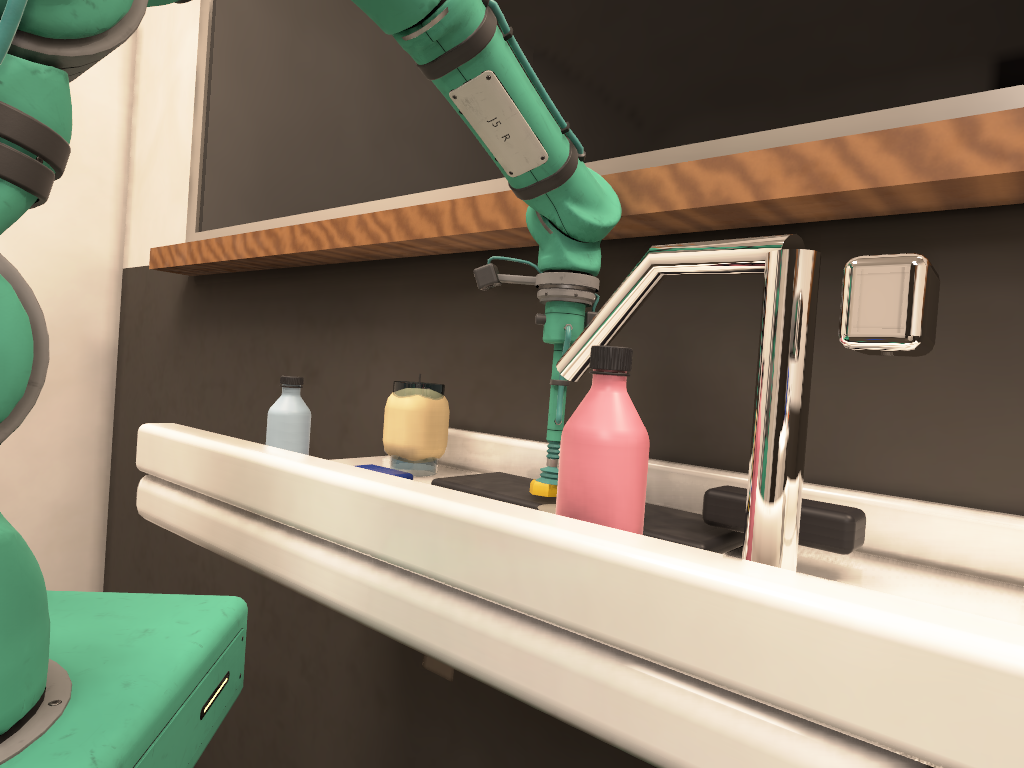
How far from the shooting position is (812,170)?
23.37 inches

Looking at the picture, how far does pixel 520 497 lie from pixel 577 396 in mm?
212

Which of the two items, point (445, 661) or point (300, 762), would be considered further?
point (300, 762)

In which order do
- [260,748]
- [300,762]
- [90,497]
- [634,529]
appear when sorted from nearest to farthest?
[634,529] < [300,762] < [260,748] < [90,497]

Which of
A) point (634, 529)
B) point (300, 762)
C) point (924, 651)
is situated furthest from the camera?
point (300, 762)

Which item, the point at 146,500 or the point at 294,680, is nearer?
the point at 146,500

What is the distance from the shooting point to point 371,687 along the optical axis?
111.8 centimetres

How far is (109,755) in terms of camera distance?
293mm

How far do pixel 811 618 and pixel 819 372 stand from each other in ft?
1.448

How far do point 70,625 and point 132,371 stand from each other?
1621 millimetres

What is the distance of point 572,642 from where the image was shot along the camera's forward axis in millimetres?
386

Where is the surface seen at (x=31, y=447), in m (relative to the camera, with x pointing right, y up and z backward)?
(-1.314, -0.174, -1.742)

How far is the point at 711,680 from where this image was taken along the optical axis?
0.326 metres

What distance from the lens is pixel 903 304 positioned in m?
0.320

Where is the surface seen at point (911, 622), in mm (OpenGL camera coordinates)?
(173, -103, -276)

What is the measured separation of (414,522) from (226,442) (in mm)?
309

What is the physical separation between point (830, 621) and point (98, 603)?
0.473 m

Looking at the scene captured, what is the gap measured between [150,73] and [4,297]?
6.276ft

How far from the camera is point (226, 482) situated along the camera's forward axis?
0.641m

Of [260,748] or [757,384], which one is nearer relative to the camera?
[757,384]

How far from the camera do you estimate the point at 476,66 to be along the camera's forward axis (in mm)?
541

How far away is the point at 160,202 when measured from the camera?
173.5cm

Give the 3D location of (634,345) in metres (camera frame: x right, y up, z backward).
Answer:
(0.157, 0.049, -0.816)
